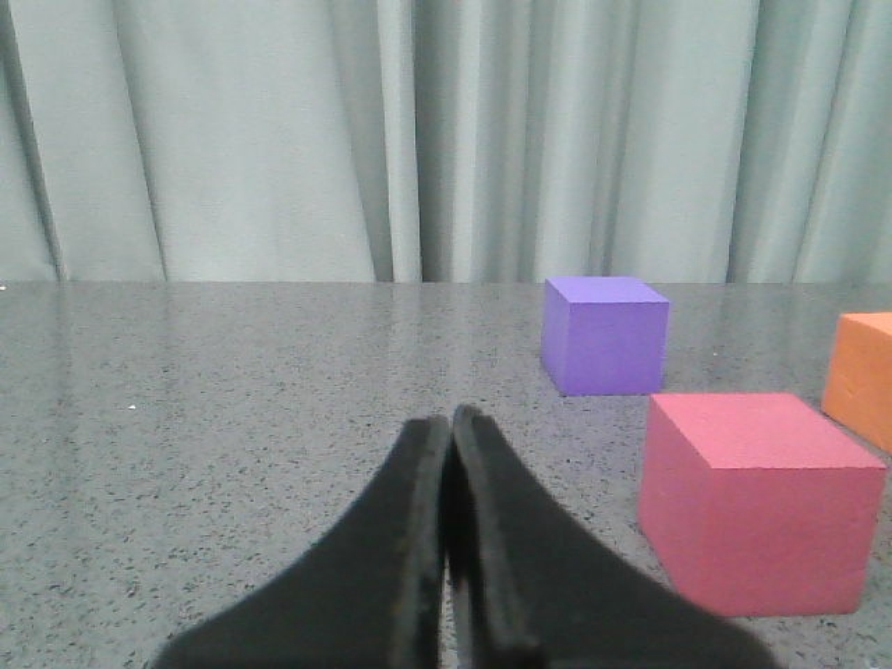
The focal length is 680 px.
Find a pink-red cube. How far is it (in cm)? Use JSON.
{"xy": [760, 496], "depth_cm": 22.7}
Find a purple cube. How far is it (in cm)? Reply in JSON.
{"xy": [602, 336], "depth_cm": 40.8}
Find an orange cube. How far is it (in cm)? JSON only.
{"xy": [864, 378], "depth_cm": 37.0}
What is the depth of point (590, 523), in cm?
29.1
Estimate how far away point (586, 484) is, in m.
0.32
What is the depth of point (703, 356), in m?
0.49
